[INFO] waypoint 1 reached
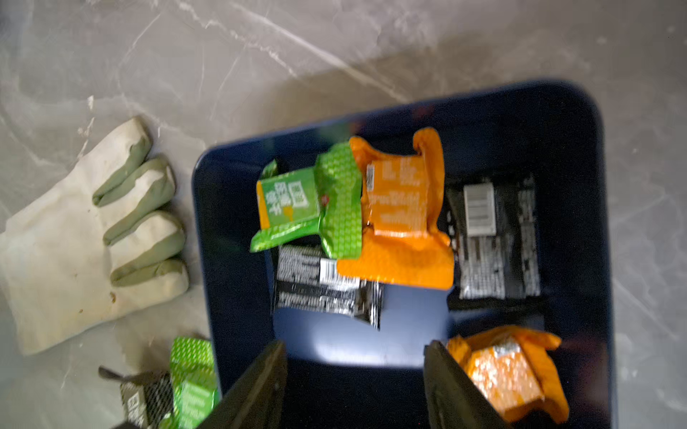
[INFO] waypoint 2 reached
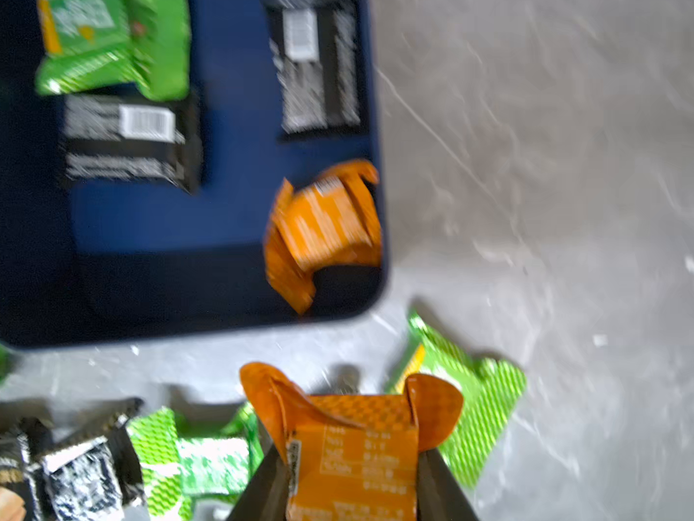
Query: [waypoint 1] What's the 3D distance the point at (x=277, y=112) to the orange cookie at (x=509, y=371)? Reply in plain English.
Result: Estimated: 21 cm.
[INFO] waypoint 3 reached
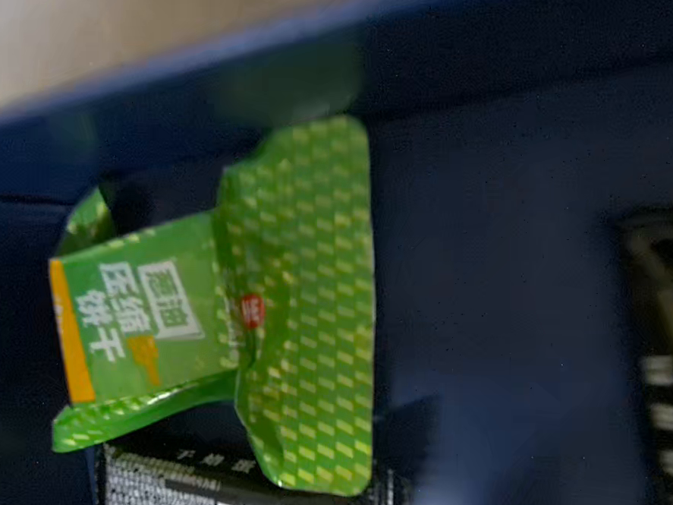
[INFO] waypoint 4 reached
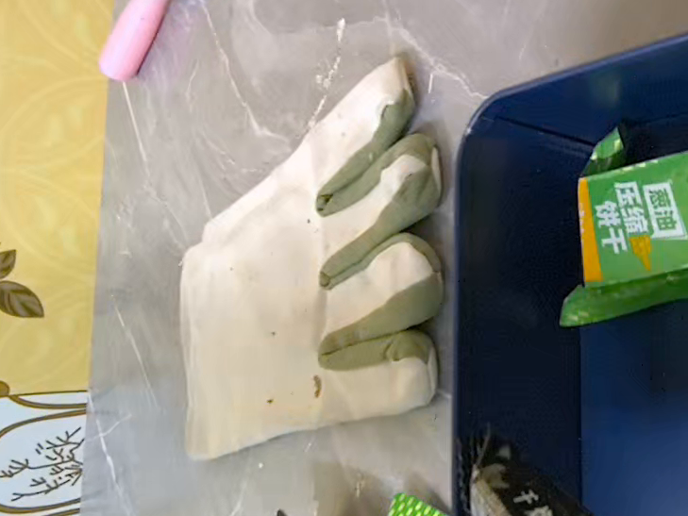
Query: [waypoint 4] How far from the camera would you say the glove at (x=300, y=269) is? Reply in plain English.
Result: The depth is 35 cm.
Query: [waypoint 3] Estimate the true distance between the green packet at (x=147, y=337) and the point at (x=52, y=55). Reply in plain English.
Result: Just about 8 cm.
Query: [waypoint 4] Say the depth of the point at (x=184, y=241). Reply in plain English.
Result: 51 cm, roughly.
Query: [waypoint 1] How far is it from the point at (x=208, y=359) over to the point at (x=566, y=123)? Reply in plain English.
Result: About 29 cm, straight-line.
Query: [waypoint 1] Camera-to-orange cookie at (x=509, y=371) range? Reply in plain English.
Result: It's 13 cm away.
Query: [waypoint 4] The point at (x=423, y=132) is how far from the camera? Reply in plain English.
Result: Looks like 29 cm.
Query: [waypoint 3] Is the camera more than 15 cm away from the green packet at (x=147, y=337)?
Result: No.
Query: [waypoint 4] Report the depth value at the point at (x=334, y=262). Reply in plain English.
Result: The point at (x=334, y=262) sits about 32 cm away.
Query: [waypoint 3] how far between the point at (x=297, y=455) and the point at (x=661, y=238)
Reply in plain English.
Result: I get 8 cm.
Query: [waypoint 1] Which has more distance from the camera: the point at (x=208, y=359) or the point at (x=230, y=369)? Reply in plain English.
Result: The point at (x=208, y=359) is further.
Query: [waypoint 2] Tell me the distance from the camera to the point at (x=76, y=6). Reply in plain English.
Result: Roughly 17 cm from the viewpoint.
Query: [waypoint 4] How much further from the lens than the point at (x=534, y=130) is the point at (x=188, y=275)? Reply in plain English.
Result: Around 28 cm deeper.
